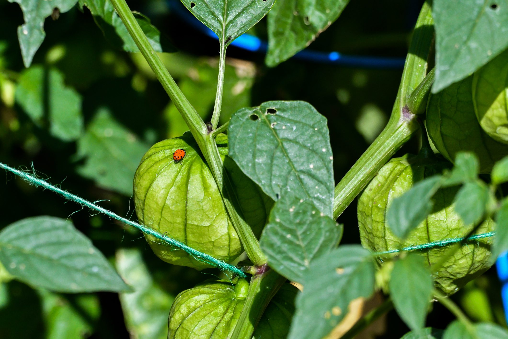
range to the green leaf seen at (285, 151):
27.8 centimetres.
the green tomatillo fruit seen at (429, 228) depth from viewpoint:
30.6 centimetres.
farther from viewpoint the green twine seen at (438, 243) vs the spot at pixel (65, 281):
The green twine seen at (438, 243).
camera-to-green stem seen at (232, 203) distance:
29.7 centimetres.
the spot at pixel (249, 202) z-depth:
30.5 centimetres.
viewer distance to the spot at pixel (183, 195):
30.5 centimetres.
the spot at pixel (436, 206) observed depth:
30.6 centimetres.
